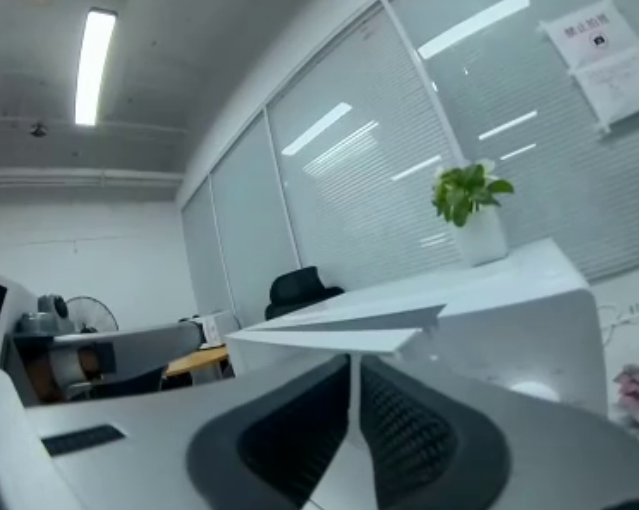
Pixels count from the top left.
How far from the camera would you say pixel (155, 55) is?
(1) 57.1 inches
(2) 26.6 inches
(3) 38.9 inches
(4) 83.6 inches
4
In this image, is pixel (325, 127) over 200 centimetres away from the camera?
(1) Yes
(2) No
2
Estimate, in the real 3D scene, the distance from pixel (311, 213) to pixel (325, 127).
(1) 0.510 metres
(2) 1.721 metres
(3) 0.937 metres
1
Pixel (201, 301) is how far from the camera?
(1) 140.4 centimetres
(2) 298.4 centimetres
2
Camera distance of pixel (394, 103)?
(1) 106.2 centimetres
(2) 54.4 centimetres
1
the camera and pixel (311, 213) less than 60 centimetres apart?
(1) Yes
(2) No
2
